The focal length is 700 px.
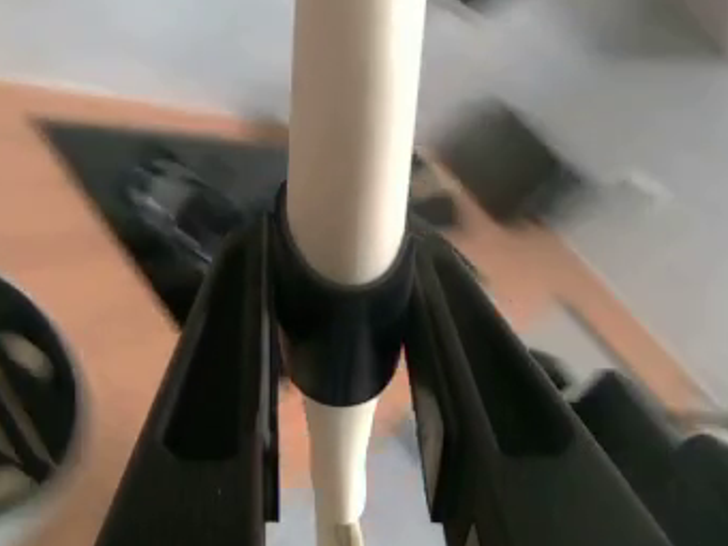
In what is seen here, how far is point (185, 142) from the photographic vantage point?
0.979 metres

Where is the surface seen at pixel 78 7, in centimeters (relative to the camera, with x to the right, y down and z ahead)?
(-35.1, -32.6, 82.5)

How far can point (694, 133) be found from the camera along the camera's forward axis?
1695 millimetres

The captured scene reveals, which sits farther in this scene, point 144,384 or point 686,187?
point 686,187

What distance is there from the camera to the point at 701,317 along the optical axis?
1.682 metres

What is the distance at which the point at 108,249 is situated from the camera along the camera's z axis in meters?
0.760

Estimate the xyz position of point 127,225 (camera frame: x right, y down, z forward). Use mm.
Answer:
(-283, -56, 808)

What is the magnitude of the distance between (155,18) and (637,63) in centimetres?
119.3

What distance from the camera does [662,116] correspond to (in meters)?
1.681

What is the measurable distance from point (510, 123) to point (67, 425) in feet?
4.637

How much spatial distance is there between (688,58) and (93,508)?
1609 mm

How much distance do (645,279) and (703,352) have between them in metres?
0.212

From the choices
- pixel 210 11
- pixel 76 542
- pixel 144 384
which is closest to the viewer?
pixel 76 542

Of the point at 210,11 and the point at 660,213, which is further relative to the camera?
the point at 660,213

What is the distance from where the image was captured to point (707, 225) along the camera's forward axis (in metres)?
1.706

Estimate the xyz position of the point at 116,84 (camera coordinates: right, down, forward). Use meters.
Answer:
(-0.348, -0.265, 0.952)

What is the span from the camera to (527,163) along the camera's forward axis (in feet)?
5.117

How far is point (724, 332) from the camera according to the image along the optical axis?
1.668 metres

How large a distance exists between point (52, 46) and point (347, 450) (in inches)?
35.01

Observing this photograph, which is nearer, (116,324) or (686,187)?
(116,324)

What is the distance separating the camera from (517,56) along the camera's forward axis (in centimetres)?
161.6

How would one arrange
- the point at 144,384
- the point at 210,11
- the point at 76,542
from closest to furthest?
the point at 76,542, the point at 144,384, the point at 210,11

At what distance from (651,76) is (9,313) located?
1.627m
